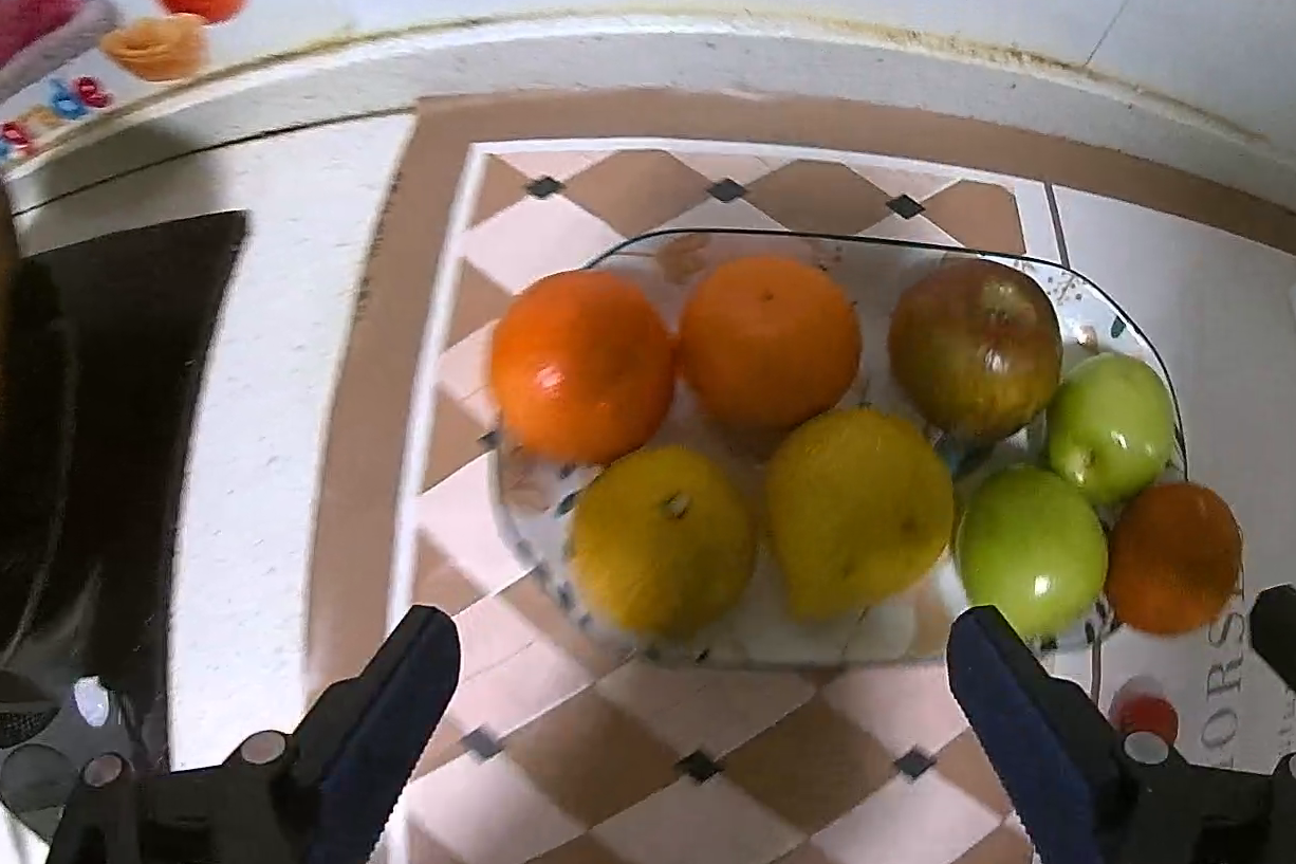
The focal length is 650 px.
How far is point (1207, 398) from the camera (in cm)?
25.2
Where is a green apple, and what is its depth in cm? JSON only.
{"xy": [1109, 412], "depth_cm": 19.0}
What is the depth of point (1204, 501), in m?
0.164
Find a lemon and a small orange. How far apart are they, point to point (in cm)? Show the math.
Lemon: pixel (856, 490), depth: about 17.3 cm
Small orange: pixel (580, 351), depth: about 18.6 cm
Offset in the image plane: about 8.7 cm
Depth offset = 18.6 - 17.3 = 1.3 cm
Straight-line distance = sqrt(offset in the image plane^2 + depth offset^2) = sqrt(8.7^2 + 1.3^2) = 8.8 cm
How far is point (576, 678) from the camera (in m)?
0.222
